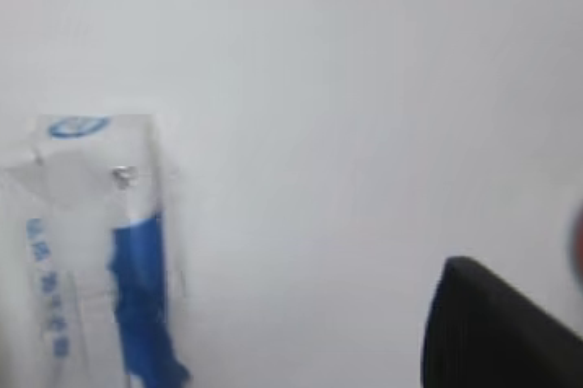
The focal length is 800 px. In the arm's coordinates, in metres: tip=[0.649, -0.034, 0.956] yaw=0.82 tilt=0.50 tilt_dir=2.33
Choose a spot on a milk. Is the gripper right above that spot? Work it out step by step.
Milk: at (100, 273)
Going straight down, the gripper lands at: (178, 264)
Gap right in the image ≈ -0.028 m
Gap up in the image ≈ -0.002 m
Image right, in the arm's axes = (cos(yaw), sin(yaw)) = (cos(0.82), sin(0.82)) = (0.682, 0.731)
Image up, in the arm's axes = (-sin(yaw), cos(yaw)) = (-0.731, 0.682)
Move = gap right × image right + gap up × image up = -0.028 × (0.682, 0.731) + (-0.002) × (-0.731, 0.682) = (-0.018, -0.022) m
Goal = tip + move = (0.649, -0.034) + (-0.018, -0.022) = (0.631, -0.056) m
Distance to move = √((-0.018)² + (-0.022)²) = 0.028 m
Lined up (within 0.02 m)? 0.028 ≥ 0.02, so no
